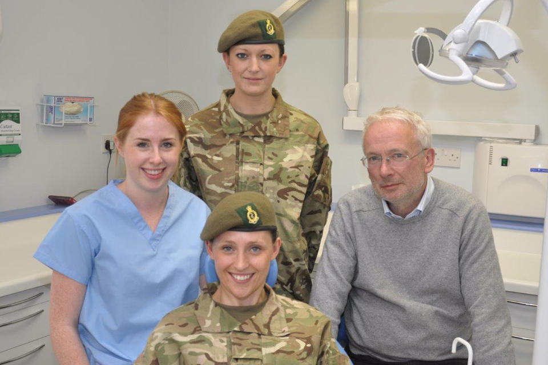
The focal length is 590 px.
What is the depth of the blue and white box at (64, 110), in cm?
272.7
